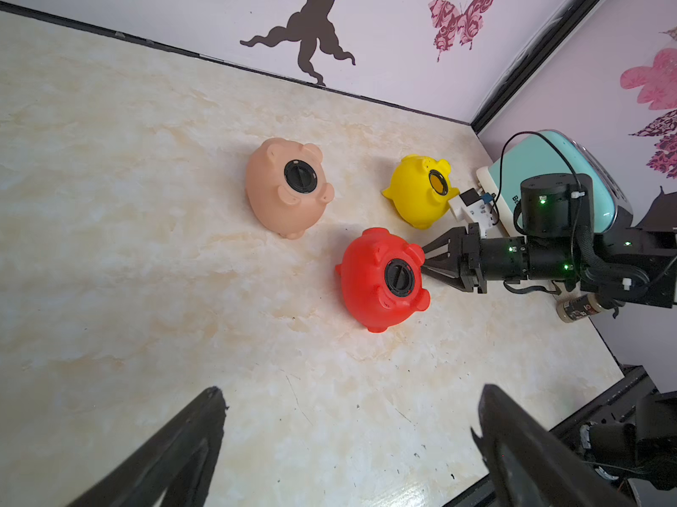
Prompt: How much farther from the viewer is point (x=53, y=261) than point (x=174, y=437), in centimetres? Number only.
Response: 22.2

Prompt: Compute the depth of point (x=99, y=295) in camera coordinates. (Unit: centimetres) Number only.
Response: 29.8

Prompt: I'd like the distance from the camera to point (x=540, y=472). (Unit: centimetres) Number only.
Response: 6.7

Prompt: Tell me whether point (x=87, y=404) is closer to the camera than point (x=320, y=252).
Response: yes

Prompt: In this photo, does point (x=355, y=355) lie less than 84 cm from the point the shot was taken from?
Response: yes

Prompt: Kindly provide the distance between point (x=540, y=472) and point (x=320, y=252). (Unit: centimetres) Number only.
Response: 36.5

Prompt: Estimate the true distance between point (x=174, y=437) and point (x=53, y=261). (Unit: centimetres) Number only.
Response: 33.1

